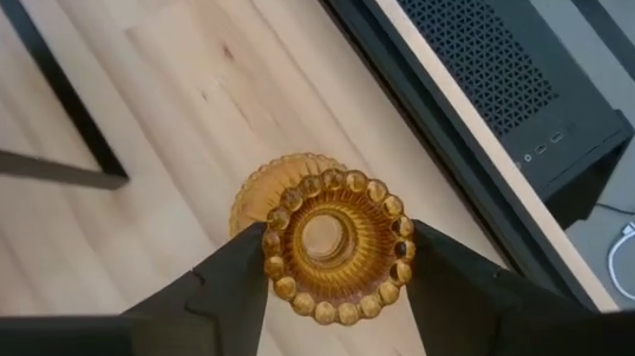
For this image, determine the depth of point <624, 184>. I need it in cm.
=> Around 114.9 centimeters.
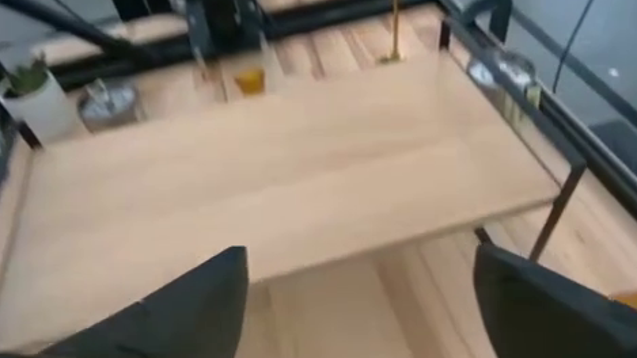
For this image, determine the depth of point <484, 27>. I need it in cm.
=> Around 68.6 centimeters.
